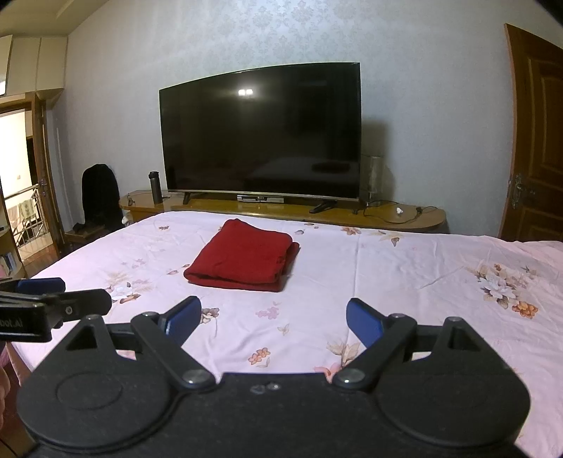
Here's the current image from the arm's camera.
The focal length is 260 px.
Between the surface at x=180, y=255 and the surface at x=437, y=74, the one lying at greater depth is the surface at x=437, y=74.
